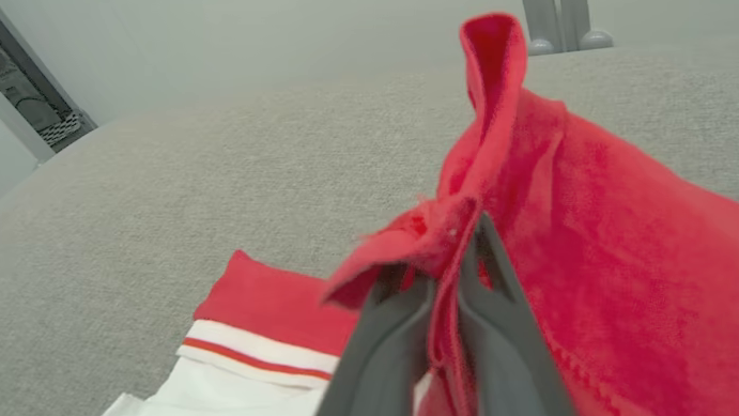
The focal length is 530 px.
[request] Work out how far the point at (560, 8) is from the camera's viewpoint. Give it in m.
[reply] Approximately 0.617 m.
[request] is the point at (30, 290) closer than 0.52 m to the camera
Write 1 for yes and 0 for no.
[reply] 1
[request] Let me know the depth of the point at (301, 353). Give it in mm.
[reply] 211 mm, roughly.
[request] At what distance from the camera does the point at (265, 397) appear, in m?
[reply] The point at (265, 397) sits about 0.202 m away.
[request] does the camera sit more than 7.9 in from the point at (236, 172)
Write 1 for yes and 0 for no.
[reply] 1
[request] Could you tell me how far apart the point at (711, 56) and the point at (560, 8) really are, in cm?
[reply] Just about 35.9 cm.
